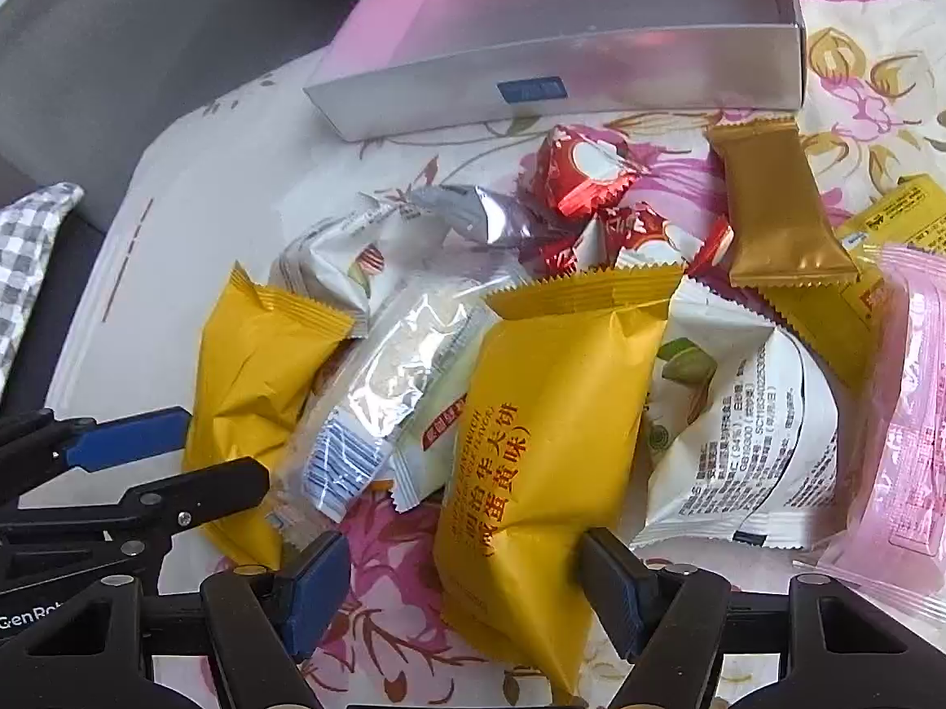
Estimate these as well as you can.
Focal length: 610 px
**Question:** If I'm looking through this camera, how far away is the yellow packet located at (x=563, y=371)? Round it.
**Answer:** About 14 cm

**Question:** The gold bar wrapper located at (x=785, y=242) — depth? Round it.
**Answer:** About 17 cm

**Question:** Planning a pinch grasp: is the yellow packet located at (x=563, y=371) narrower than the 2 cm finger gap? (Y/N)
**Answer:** N

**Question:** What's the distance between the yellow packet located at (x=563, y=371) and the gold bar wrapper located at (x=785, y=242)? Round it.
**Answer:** About 9 cm

